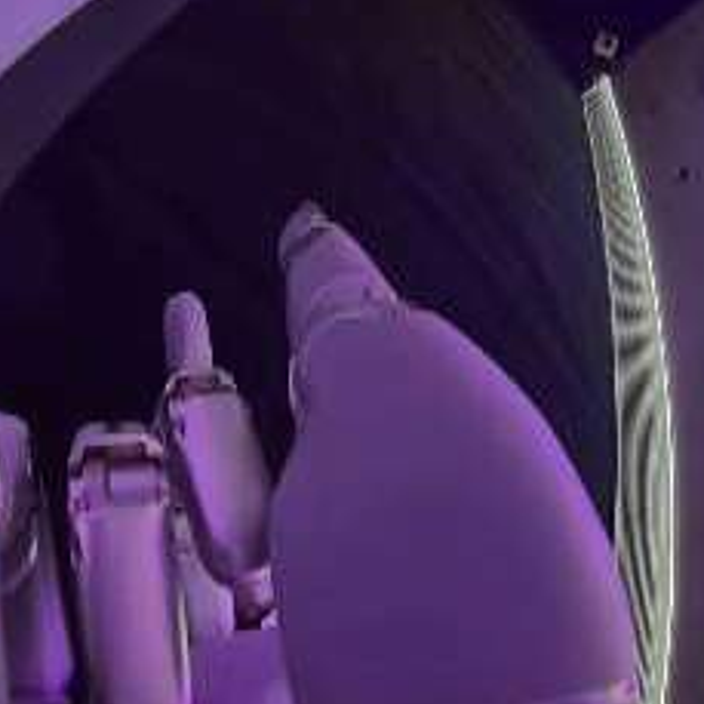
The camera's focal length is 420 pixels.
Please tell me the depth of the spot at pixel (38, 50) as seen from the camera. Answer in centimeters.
Approx. 18.1 centimeters
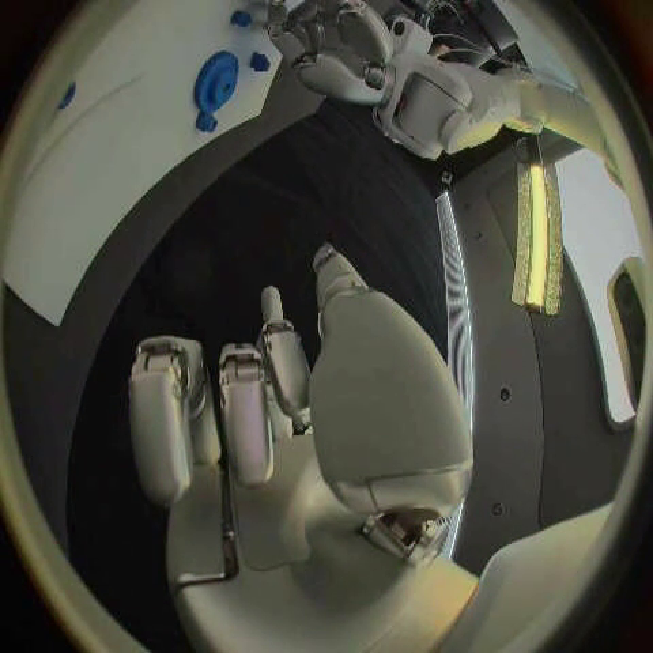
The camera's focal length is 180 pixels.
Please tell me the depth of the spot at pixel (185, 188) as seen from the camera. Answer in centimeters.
Approx. 20.5 centimeters
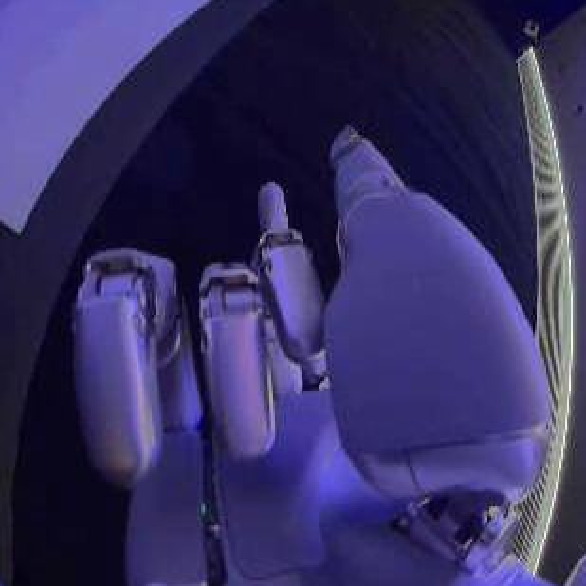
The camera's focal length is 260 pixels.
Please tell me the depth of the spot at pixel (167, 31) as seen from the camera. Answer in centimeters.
Approx. 17.0 centimeters
